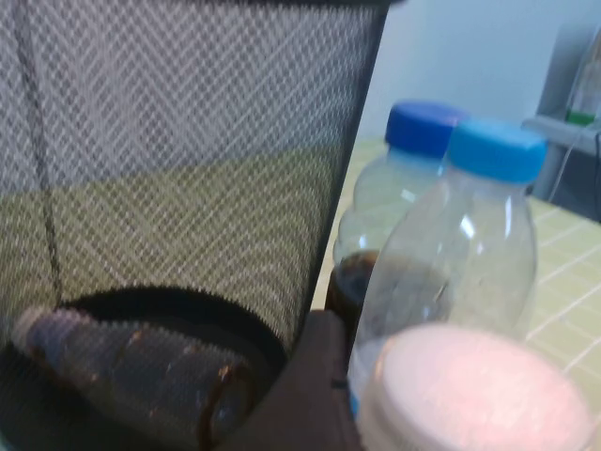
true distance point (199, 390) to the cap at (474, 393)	21.1 cm.
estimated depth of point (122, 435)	31.5 cm.
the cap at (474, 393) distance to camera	10.3 cm.
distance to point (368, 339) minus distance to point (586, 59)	-85.6 cm.
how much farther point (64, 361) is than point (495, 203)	14.8 cm.
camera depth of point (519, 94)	107.5 cm.
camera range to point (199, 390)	29.1 cm.
